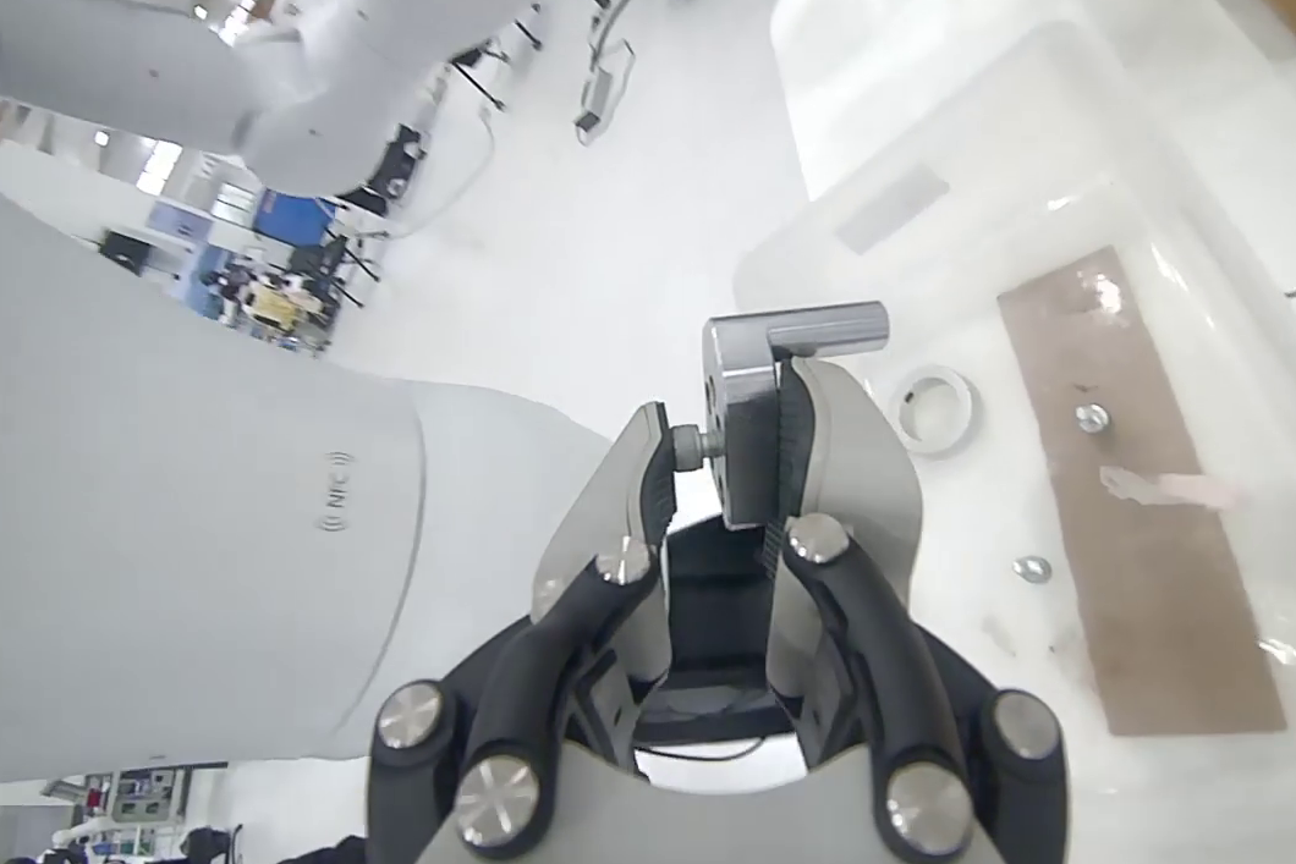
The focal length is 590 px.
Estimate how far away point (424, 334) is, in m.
3.114
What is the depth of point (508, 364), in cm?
233.2
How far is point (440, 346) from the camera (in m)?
2.906
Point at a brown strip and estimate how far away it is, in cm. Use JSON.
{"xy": [1179, 660], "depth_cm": 23.1}
